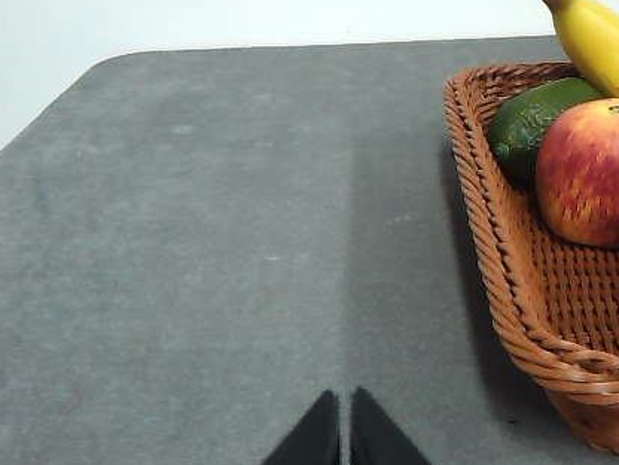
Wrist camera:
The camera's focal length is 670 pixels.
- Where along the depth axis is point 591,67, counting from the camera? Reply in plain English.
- Looking through the camera, point 591,67 is about 15.3 inches away.
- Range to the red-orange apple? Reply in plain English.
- The estimated depth of the red-orange apple from the camera is 12.0 inches.
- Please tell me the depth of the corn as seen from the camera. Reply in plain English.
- This photo doesn't show any corn.
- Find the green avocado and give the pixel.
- 536,118
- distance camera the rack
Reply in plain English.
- This image doesn't seem to have a rack in it.
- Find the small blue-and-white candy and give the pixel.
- I don't see any small blue-and-white candy in this image.
